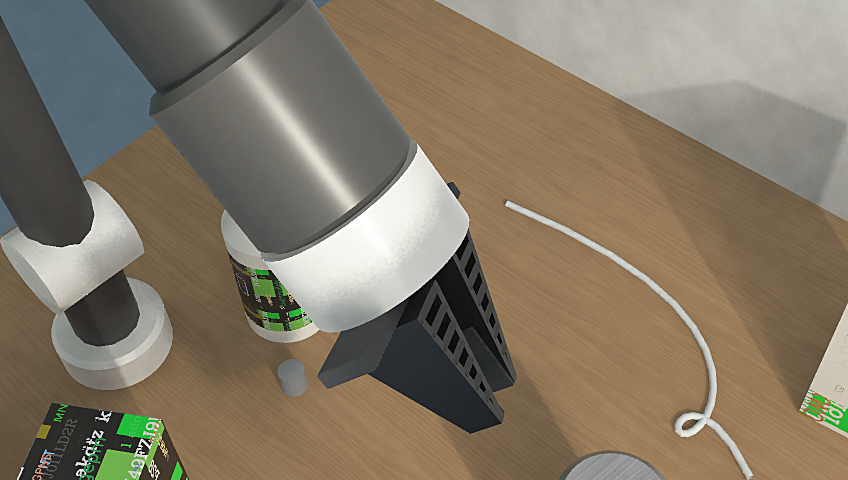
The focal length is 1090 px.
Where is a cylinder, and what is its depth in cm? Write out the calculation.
Position in the image: (292, 377)
Edge pixels: (288, 360), (297, 395)
Apparent size = √((297 − 288)² + (395 − 360)²) = 36 px
True size ≈ 2.6 cm
Distance from the camera = focal length × true size / apparent size = 1090 × 2.6 / 36 = 78.7 cm
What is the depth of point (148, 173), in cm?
92.0
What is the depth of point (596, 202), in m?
0.880
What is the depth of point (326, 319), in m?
0.339
